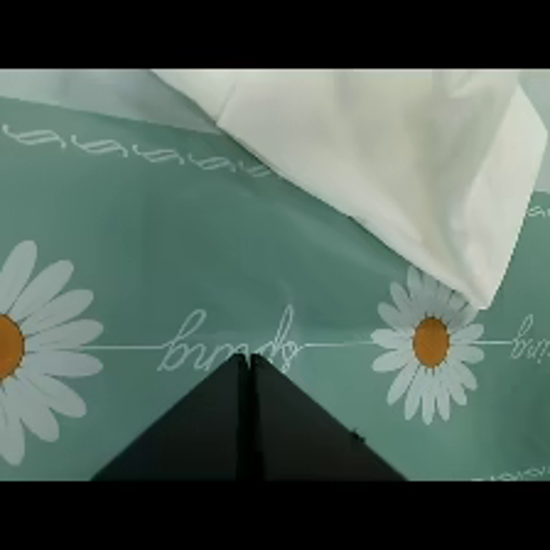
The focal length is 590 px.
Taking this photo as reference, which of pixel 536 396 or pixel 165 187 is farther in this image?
pixel 536 396

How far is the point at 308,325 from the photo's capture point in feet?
1.31

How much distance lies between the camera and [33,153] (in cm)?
31.5

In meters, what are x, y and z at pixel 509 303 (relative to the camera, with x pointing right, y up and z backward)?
(0.216, -0.016, -0.502)

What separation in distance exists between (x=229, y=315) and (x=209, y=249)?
4.3 cm

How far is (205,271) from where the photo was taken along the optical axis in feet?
1.19

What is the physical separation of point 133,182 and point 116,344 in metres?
0.09

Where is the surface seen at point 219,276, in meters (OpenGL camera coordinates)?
(-0.023, 0.005, -0.367)

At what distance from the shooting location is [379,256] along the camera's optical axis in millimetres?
431

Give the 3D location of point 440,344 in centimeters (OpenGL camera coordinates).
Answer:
(14.4, -4.7, -46.0)

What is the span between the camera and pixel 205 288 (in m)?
0.36

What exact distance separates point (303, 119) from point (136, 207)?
134mm

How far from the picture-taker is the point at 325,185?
1.311 ft

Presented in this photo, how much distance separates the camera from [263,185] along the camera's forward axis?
0.39 meters

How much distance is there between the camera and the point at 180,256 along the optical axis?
354 millimetres

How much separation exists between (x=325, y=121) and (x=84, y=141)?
0.546 ft

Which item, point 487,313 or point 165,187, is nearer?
point 165,187

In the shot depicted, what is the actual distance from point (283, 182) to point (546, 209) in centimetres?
27.7

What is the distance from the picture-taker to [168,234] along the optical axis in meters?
0.35

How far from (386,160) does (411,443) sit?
8.30 inches

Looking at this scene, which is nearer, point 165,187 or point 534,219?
point 165,187
